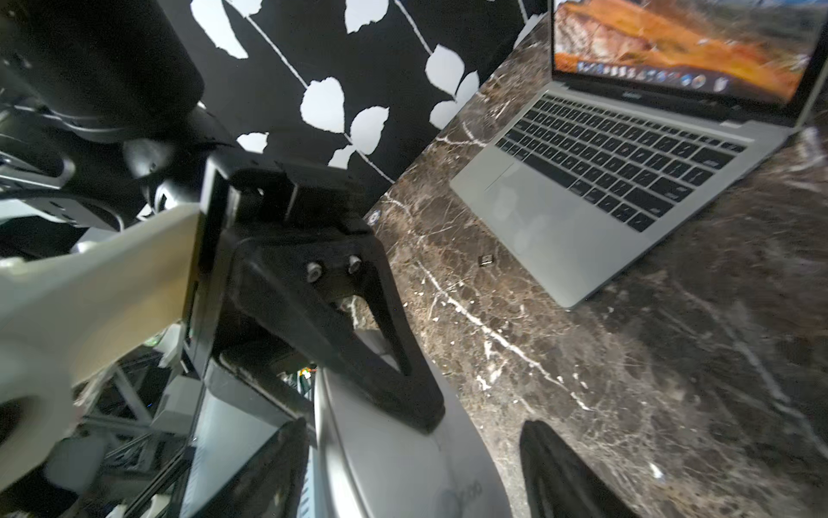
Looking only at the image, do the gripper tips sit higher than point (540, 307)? No
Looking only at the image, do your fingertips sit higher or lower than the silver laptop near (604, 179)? Lower
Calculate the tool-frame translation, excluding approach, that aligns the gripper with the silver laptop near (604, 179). 211 millimeters right and 26 millimeters up
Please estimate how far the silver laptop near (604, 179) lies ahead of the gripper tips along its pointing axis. Approximately 263 millimeters
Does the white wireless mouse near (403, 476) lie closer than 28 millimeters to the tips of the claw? Yes
